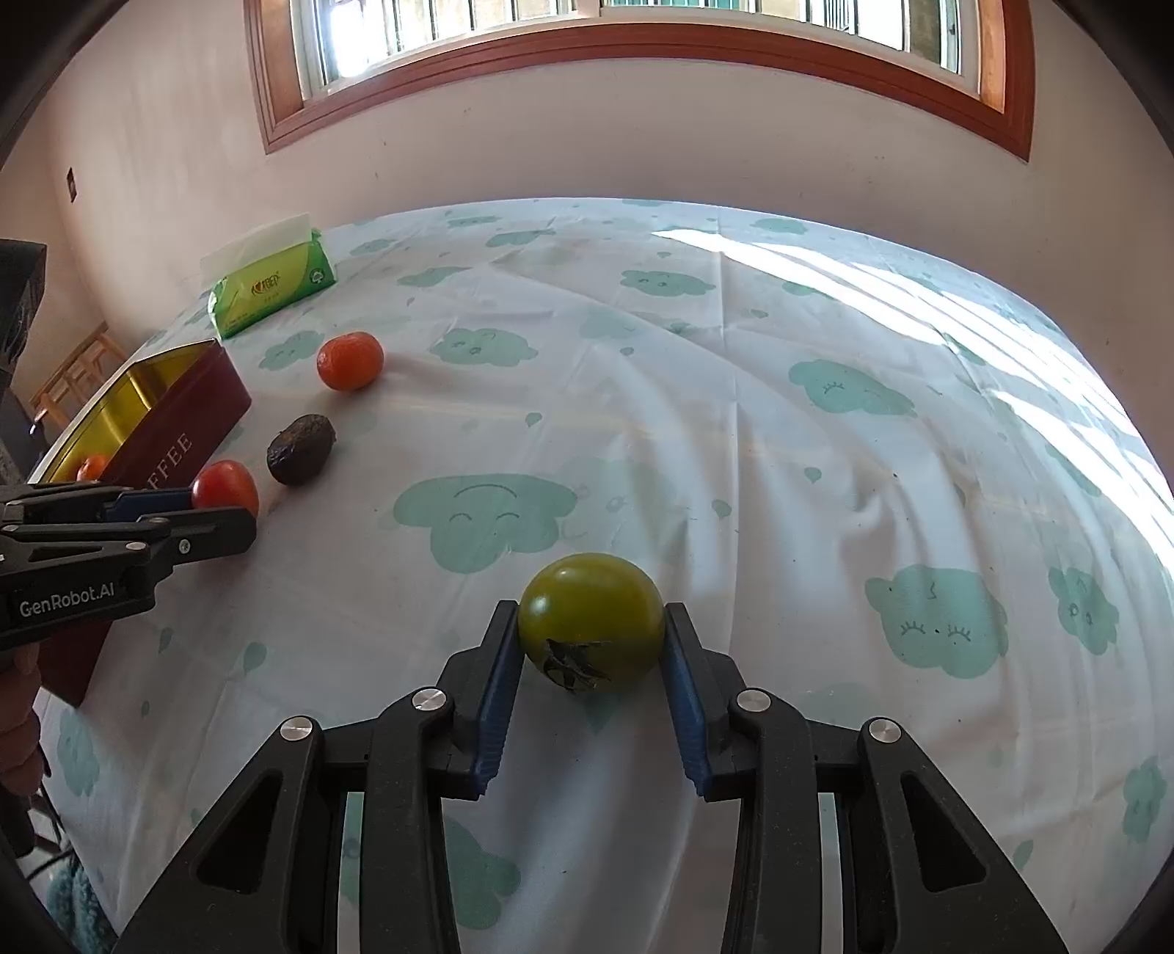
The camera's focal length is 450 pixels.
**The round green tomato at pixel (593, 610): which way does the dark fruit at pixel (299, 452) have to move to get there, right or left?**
right

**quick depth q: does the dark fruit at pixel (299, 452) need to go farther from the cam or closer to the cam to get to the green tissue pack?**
farther

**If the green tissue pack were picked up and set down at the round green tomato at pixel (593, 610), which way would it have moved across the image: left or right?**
right

